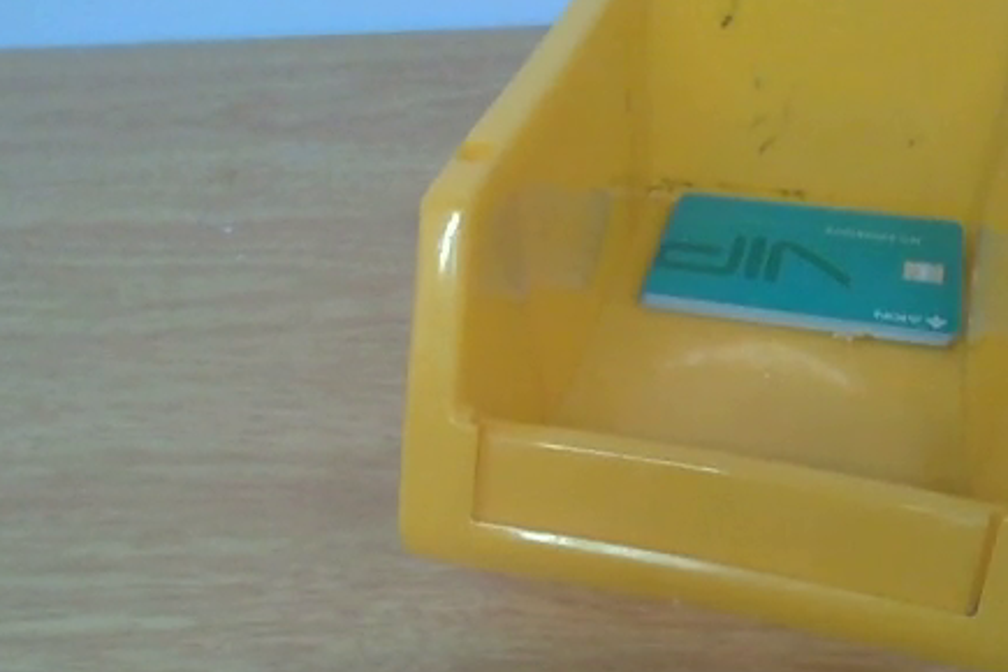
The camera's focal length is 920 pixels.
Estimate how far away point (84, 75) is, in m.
0.393
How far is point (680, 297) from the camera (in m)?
0.255
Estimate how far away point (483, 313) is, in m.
0.174
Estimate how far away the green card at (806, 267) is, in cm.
25.7
